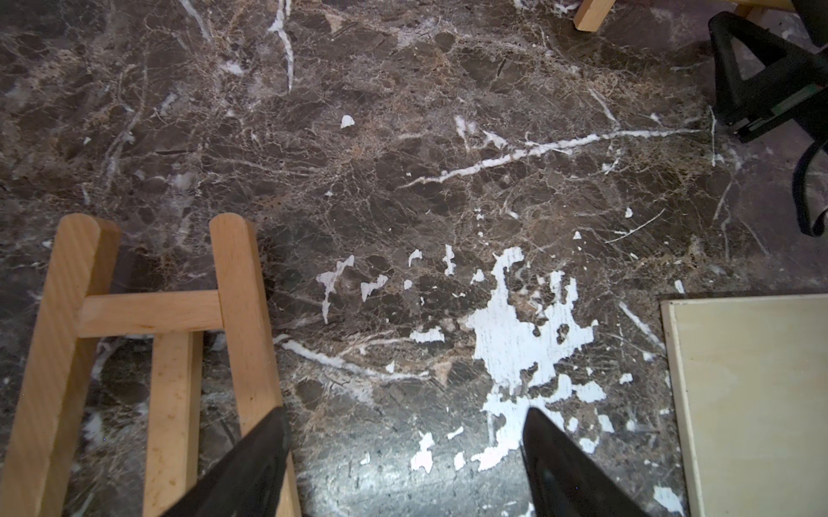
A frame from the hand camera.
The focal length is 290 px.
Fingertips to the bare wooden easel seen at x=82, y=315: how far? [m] 0.161 metres.
